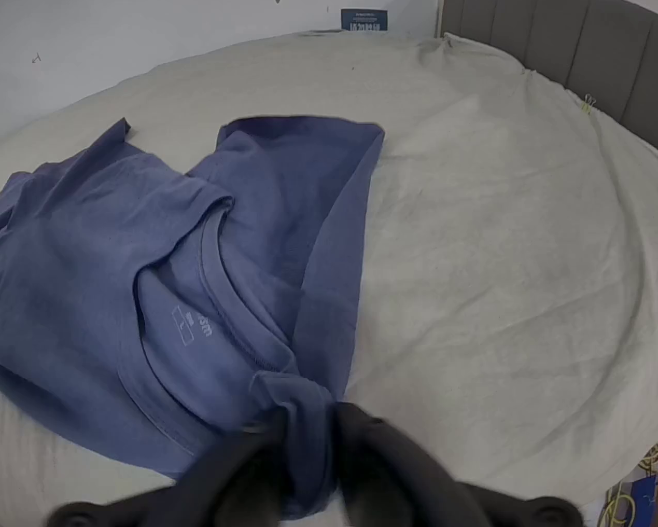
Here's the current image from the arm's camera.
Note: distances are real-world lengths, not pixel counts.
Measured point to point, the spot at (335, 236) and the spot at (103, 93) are 100 centimetres apart.
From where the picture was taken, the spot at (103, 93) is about 66 centimetres away.
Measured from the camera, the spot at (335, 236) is 19 centimetres away.
